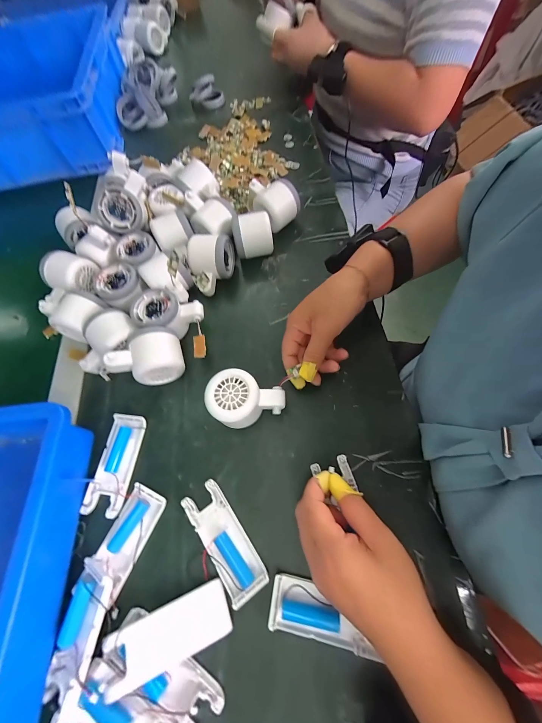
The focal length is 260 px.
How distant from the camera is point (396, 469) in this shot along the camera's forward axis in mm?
274

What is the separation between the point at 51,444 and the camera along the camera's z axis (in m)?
0.243

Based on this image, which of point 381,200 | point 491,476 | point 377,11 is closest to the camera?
point 491,476

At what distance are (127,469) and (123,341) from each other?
150 millimetres

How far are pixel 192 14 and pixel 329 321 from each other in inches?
46.76

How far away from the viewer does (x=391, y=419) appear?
11.51 inches

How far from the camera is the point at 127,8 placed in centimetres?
70.5

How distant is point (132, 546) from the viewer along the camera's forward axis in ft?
0.875

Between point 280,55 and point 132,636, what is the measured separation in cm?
93.0

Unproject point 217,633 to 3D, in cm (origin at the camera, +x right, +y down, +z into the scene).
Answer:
(-4.6, 23.4, 22.1)

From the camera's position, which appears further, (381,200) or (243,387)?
(381,200)

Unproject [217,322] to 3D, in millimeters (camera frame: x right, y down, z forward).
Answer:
(-77, -55, 365)

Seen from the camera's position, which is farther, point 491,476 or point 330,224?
point 330,224

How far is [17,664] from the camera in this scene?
0.218m

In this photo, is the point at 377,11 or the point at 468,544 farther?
the point at 377,11

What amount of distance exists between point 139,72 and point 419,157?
0.681m

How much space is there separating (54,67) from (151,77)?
0.291 m

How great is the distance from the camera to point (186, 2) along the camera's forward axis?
76.4 centimetres

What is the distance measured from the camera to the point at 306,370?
280mm

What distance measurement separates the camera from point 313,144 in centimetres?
49.4

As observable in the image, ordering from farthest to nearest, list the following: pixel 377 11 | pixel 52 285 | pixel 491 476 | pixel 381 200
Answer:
pixel 381 200
pixel 377 11
pixel 52 285
pixel 491 476

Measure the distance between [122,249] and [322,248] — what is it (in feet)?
0.976

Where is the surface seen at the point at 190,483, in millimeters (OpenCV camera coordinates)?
(-90, 136, 286)
